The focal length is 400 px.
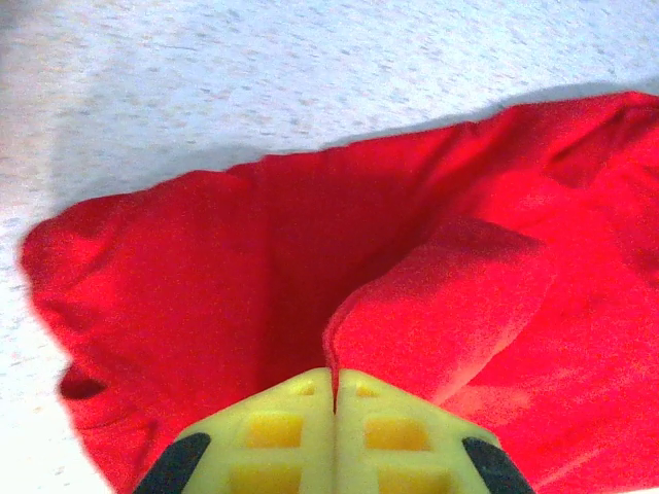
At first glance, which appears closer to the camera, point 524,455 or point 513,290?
point 513,290

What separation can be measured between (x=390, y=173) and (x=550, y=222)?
0.382 ft

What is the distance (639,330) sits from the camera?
11.23 inches

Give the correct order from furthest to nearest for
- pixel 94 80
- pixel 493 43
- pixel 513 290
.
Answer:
pixel 493 43 > pixel 94 80 > pixel 513 290

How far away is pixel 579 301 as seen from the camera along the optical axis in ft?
0.927

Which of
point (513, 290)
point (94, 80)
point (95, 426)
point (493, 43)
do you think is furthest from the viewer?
point (493, 43)

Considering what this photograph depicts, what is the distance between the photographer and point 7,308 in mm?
236

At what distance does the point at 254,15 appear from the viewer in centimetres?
27.0

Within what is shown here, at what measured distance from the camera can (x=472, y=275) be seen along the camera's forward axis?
0.182m

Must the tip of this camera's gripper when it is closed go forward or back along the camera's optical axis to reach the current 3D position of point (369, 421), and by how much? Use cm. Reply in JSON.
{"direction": "back", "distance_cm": 2.4}

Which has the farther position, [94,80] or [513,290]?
[94,80]

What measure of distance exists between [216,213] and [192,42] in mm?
118

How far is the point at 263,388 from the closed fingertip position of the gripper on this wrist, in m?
0.159

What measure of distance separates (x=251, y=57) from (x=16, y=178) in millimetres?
165

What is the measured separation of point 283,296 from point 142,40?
19.0 centimetres

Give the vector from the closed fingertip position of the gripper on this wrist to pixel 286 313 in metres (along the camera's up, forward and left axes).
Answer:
(-0.007, 0.152, 0.027)

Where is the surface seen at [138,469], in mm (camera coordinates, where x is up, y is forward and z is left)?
(-130, 231, 111)

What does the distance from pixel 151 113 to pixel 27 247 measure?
0.110 metres

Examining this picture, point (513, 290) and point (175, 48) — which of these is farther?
point (175, 48)

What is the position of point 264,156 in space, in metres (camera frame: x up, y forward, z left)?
(0.058, 0.258, 0.042)

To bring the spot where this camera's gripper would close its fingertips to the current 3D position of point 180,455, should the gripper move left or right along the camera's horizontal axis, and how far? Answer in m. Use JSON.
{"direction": "left", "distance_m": 0.023}

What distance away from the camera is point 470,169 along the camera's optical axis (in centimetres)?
26.3

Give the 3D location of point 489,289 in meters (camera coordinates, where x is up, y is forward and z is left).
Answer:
(-0.020, 0.180, -0.072)

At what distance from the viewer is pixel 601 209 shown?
0.290 meters

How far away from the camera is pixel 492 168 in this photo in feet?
0.853

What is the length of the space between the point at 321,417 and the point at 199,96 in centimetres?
24.6

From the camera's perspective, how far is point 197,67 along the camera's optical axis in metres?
0.262
